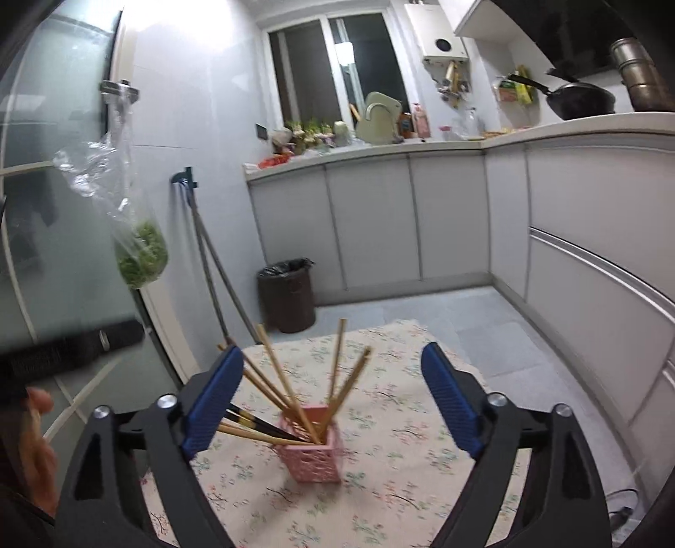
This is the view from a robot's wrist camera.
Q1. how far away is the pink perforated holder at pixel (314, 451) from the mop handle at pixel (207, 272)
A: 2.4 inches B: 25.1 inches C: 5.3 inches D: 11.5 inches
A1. B

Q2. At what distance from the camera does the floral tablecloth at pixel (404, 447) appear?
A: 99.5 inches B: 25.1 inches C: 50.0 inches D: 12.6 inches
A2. D

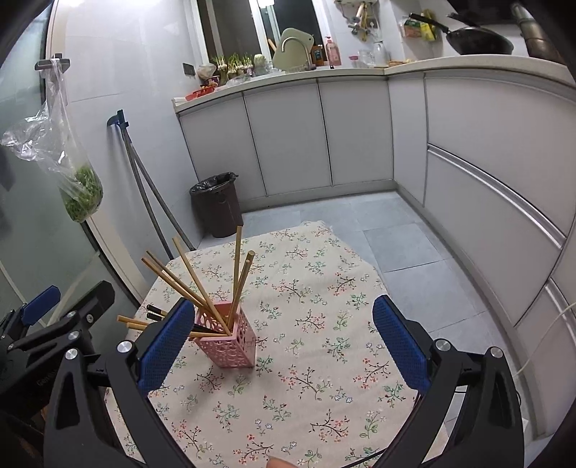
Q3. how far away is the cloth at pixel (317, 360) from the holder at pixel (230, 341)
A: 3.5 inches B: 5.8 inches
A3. B

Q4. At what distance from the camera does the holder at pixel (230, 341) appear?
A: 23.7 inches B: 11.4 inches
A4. B

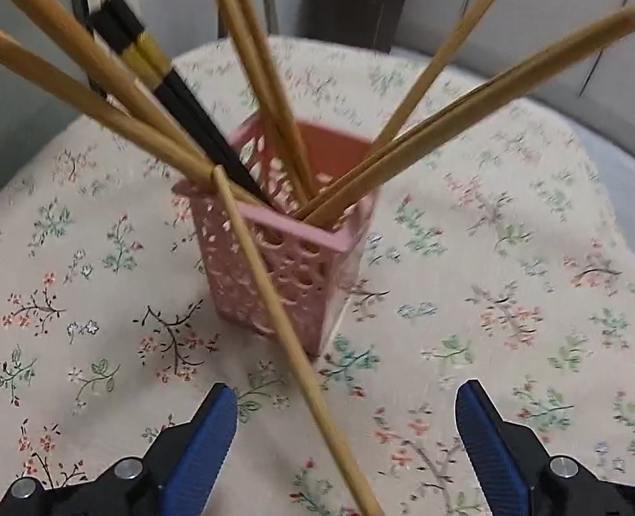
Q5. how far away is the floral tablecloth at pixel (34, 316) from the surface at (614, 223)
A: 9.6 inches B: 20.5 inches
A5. B

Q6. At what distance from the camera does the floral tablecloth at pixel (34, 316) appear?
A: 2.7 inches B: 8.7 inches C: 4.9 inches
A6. B

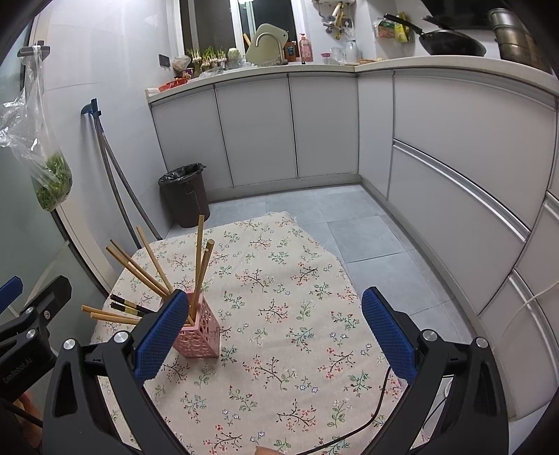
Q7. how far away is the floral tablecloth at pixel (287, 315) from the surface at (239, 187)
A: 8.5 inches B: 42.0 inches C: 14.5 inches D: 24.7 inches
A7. B

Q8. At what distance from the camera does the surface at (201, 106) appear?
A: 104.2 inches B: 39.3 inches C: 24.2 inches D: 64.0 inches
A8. B

